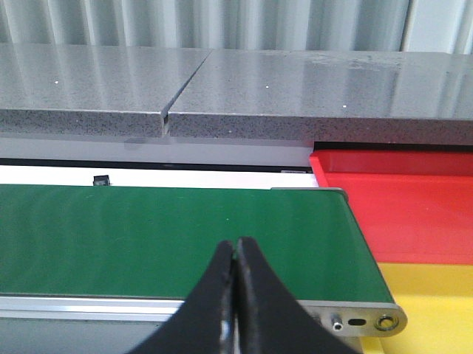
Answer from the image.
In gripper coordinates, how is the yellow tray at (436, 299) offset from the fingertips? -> right: 17.9 cm, down: 15.6 cm, forward: 17.3 cm
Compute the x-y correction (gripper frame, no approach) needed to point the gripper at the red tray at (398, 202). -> right: 21.2 cm, down: 14.1 cm
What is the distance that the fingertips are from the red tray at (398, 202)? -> approx. 42.7 cm
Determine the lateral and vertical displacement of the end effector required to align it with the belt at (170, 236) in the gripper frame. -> left: 5.8 cm, down: 9.1 cm
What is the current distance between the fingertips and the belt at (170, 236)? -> approx. 20.1 cm
